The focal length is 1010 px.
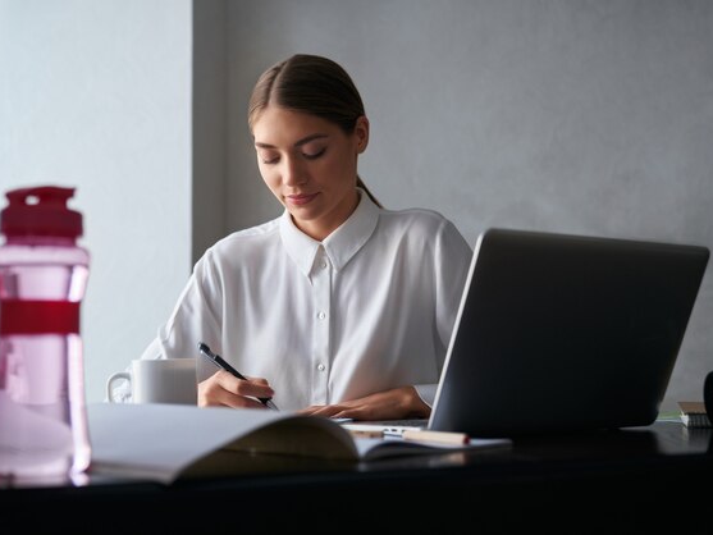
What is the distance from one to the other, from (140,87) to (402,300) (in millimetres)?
1588

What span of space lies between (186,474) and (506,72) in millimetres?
2735

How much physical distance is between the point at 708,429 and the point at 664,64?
2.12m

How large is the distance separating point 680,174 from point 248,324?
1.61m

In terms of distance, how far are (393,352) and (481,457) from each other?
119 cm

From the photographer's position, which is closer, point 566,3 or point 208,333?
point 208,333

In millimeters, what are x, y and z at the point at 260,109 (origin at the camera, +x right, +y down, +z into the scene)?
(-184, -302, 1931)

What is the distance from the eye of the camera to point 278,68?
1.99m

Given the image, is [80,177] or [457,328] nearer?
[457,328]

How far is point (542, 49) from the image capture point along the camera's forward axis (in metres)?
3.21

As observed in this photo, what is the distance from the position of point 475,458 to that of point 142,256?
258 centimetres

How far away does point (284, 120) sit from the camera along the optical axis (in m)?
1.90

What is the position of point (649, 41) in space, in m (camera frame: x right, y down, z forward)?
(0.90, -0.70, 3.12)

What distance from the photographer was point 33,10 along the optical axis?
3381mm

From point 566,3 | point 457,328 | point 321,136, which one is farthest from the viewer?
point 566,3

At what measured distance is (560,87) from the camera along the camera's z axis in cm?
319

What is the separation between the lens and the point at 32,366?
703 millimetres

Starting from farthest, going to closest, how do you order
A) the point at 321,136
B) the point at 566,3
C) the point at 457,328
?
the point at 566,3, the point at 321,136, the point at 457,328

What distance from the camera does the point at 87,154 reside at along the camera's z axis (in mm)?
3310

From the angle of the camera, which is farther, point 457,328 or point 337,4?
point 337,4

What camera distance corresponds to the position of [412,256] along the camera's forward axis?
2.06 metres

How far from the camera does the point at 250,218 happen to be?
348 centimetres

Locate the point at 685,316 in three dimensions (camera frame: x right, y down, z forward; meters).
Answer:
(0.38, 0.06, 1.17)
